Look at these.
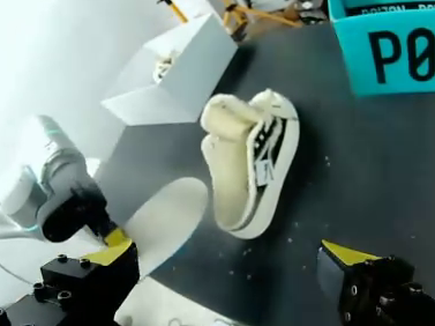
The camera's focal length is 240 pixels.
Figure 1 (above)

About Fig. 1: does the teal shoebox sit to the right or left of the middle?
Right.
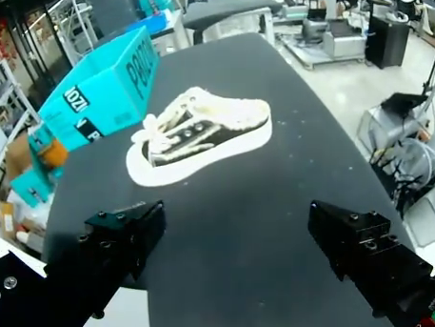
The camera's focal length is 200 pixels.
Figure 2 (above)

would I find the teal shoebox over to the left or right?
Left.
